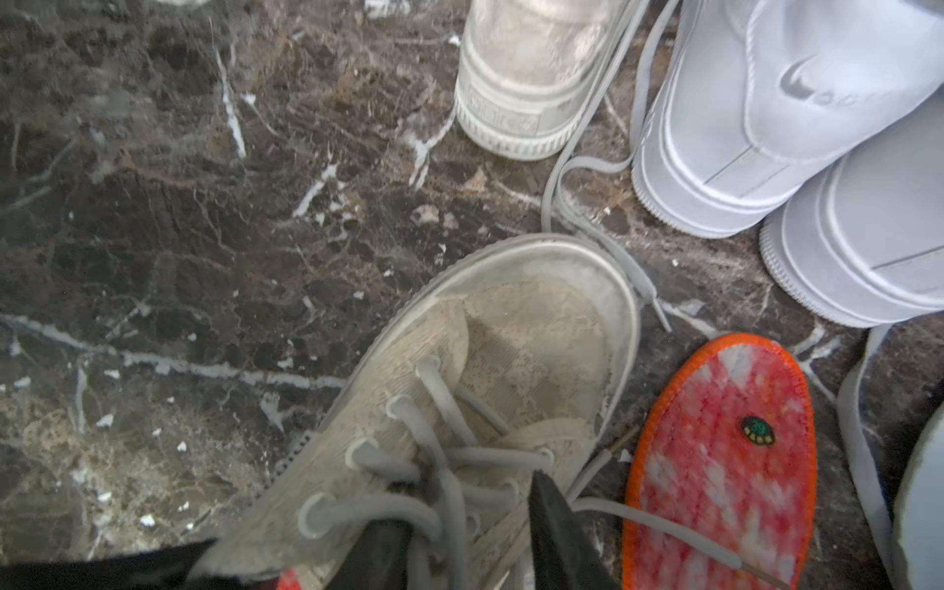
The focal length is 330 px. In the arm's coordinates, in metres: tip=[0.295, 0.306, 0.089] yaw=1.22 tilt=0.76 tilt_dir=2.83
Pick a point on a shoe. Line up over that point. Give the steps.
Shoe: at (853, 240)
Spot straight below the gripper: (469, 489)
Offset right in the picture ≈ 0.163 m
Offset up in the picture ≈ 0.088 m
Picture right, in the arm's axes = (cos(yaw), sin(yaw)) = (cos(1.22), sin(1.22)) = (0.344, 0.939)
Picture up, in the arm's axes = (-sin(yaw), cos(yaw)) = (-0.939, 0.344)
Move = offset right × picture right + offset up × picture up = 0.163 × (0.344, 0.939) + 0.088 × (-0.939, 0.344) = (-0.027, 0.183) m
Target = tip + move = (0.295, 0.306) + (-0.027, 0.183) = (0.268, 0.489) m
Distance to move = √((-0.027)² + 0.183²) = 0.185 m
Lined up already (within 0.02 m)? 0.185 ≥ 0.02, so no
